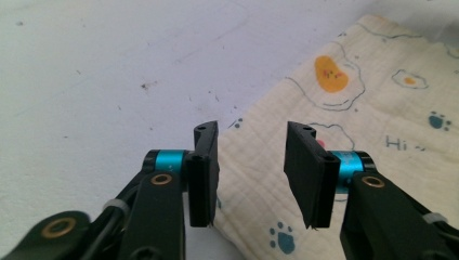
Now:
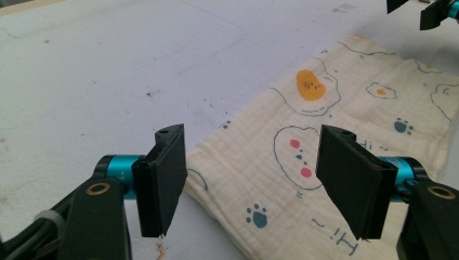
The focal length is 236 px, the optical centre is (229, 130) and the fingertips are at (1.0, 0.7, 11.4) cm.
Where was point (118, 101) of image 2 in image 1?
[108, 95]
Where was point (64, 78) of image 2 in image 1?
[42, 68]
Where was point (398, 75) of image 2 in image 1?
[426, 61]
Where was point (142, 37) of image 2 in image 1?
[133, 18]
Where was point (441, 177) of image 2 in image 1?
out of view
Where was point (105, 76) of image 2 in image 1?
[91, 65]
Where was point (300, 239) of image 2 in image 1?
out of view
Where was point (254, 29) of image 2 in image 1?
[261, 9]
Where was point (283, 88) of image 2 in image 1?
[300, 77]
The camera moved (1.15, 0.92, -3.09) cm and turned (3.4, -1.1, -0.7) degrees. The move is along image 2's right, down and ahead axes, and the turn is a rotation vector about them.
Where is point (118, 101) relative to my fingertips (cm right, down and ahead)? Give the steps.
Same point in image 1: (108, 95)
Lens distortion: small
Corrected for the turn = (108, 95) rotated by (-3.4, 1.1, 0.7) degrees = (115, 108)
Shift in y = 108 - 101 = 7 px, too small to triangulate
Depth by eye ≈ 21.1 cm
Right of the camera = (x - centre x) · depth / focal length = (118 - 229) · 21.1 / 236 = -9.9 cm
Down from the camera = (y - centre y) · depth / focal length = (101 - 130) · 21.1 / 236 = -2.6 cm
From the fingertips = (right, down, depth) - fingertips = (-9.9, -2.6, 21.1) - (1.0, 0.7, 11.4) = (-10.9, -3.3, 9.7) cm
Is that point where the fingertips would close? no
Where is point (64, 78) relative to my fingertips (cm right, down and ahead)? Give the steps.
Same point in image 1: (42, 68)
Lens distortion: small
Corrected for the turn = (42, 68) rotated by (-3.4, 1.1, 0.7) degrees = (52, 81)
Shift in x = 52 - 64 = -12 px
Pixels from centre = 52 - 229 = -177 px
Depth = (focal length · move right - pixels from centre · move ahead) / shift = (236 · 1.15 - (-177) · (-3.09)) / (-12) = (271.4 - 546.93) / (-12) = -275.53 / (-12) = 23.0 cm
Right of the camera ≈ -16.3 cm
Down from the camera ≈ -5.1 cm
From the fingertips = (right, down, depth) - fingertips = (-16.3, -5.1, 23.0) - (1.0, 0.7, 11.4) = (-17.3, -5.8, 11.6) cm
Is that point where the fingertips would close? no
